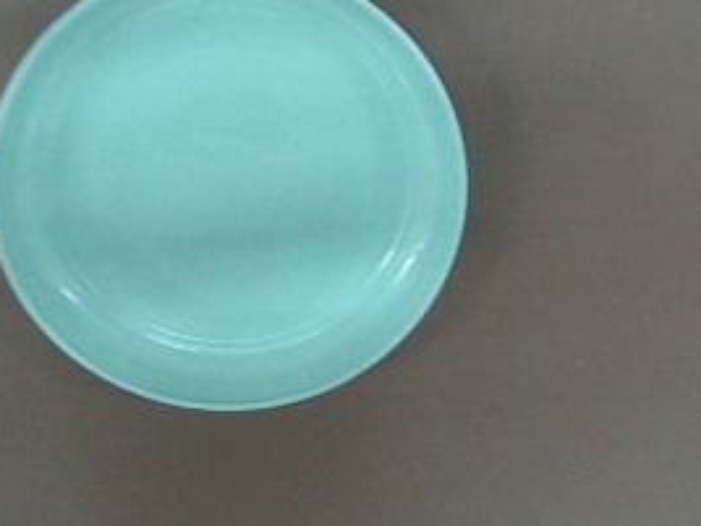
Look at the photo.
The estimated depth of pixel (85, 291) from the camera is 44.1 cm.
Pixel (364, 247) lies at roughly 45.1 cm from the camera.
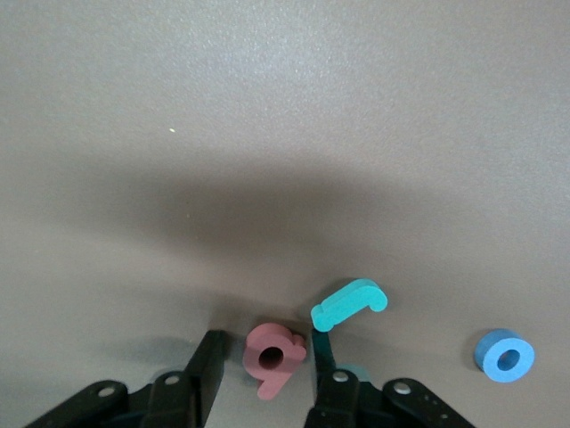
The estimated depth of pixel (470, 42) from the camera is 13.1 cm.
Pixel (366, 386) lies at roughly 11.9 cm from the camera.
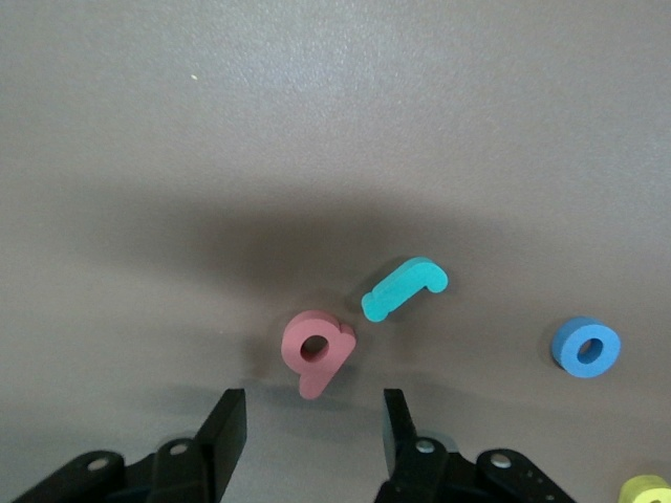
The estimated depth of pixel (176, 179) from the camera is 14.1 cm.
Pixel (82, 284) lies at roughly 14.8 cm from the camera.
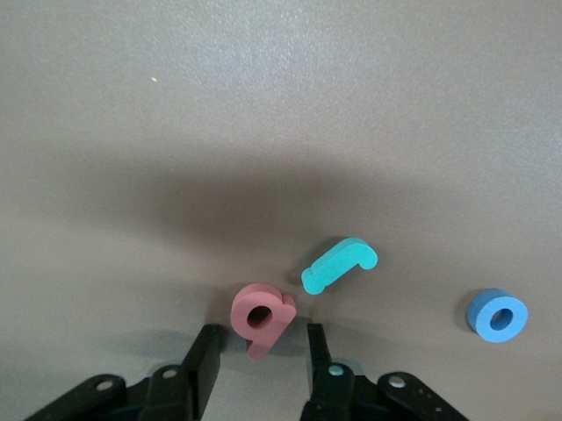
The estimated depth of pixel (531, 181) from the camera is 14.7 cm.
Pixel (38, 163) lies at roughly 12.9 cm from the camera.
